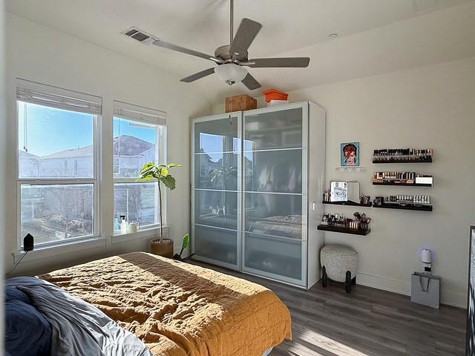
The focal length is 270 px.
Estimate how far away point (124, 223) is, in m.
3.488
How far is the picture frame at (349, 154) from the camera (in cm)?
359.8
